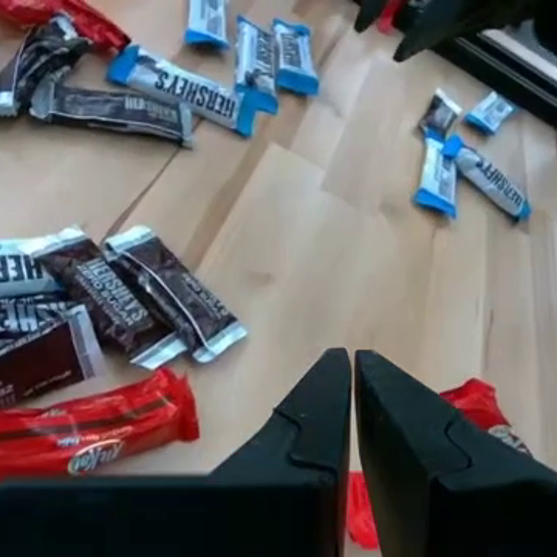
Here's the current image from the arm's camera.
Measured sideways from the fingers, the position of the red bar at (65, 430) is 3.8 inches to the left.
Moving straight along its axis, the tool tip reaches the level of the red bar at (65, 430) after 2.0 inches.
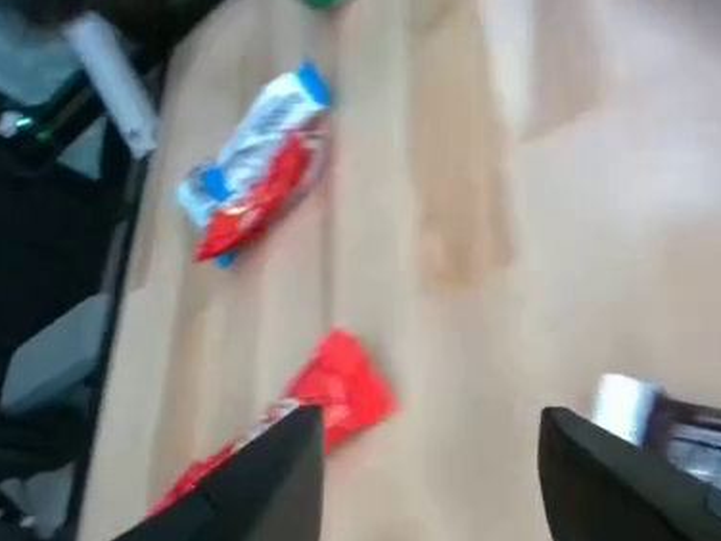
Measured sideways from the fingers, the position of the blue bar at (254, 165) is 3.2 inches to the left.
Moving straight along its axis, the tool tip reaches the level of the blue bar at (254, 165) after 9.5 inches.
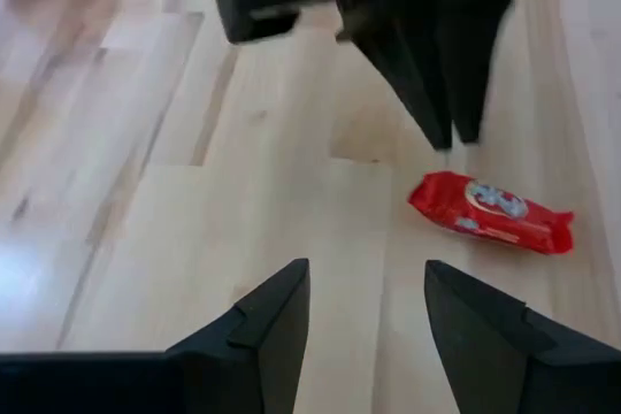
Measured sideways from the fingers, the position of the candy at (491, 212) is 3.0 inches to the right.
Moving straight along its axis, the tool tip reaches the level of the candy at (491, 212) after 3.7 inches.
